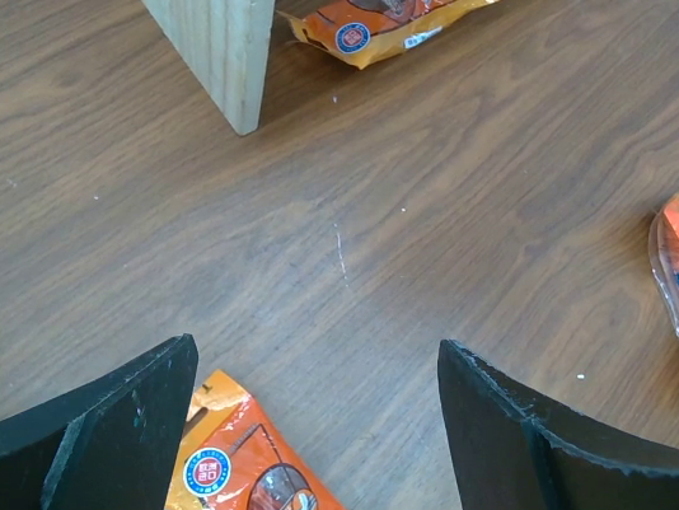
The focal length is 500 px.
Q1. So how far away from us is pixel [185, 215] in this picture in centimetres?
A1. About 32.1 centimetres from the camera.

Q2. distance from pixel [52, 489] to pixel [669, 341] in centimetres?
A2. Best guess: 42.8 centimetres.

Q3. distance camera pixel [301, 134]
I need it in centimetres.
A3. Roughly 35.7 centimetres.

